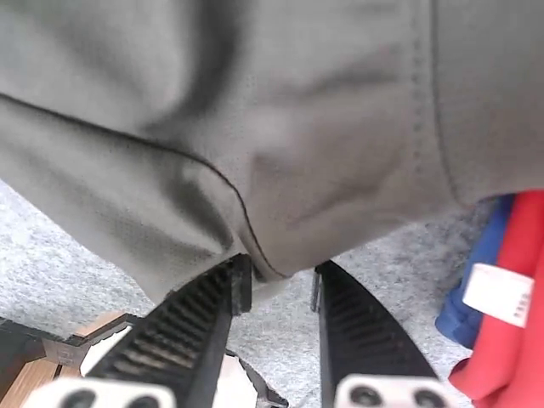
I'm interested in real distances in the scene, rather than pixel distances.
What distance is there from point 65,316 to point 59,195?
0.12m

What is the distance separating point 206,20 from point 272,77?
0.02 m

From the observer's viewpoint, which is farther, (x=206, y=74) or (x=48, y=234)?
(x=48, y=234)

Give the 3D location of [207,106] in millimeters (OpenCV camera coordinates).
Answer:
(-22, -29, 115)

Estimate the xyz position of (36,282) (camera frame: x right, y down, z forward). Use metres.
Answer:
(-0.129, 0.042, 0.204)

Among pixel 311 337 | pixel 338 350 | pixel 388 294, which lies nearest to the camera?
pixel 338 350

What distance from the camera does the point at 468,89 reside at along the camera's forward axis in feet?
0.30

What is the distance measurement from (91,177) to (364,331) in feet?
0.34

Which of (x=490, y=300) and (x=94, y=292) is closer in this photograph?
(x=490, y=300)

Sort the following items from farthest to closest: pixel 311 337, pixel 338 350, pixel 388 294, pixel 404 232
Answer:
pixel 311 337
pixel 388 294
pixel 404 232
pixel 338 350

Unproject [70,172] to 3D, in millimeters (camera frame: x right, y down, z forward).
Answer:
(-74, -11, 135)

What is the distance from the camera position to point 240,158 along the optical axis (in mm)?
123

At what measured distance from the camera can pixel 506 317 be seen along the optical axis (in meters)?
0.10

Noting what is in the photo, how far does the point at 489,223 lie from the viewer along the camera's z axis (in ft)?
0.41

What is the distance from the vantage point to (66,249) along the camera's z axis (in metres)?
0.18

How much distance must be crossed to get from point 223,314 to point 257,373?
0.15m

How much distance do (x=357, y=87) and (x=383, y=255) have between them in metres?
0.07

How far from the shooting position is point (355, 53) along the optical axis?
0.10 metres

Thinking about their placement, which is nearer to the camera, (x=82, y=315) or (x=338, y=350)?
(x=338, y=350)

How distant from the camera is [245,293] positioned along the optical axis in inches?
4.87

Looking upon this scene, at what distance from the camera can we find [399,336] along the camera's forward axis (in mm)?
93

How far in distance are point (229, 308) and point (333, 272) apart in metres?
0.03

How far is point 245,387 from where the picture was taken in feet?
0.79
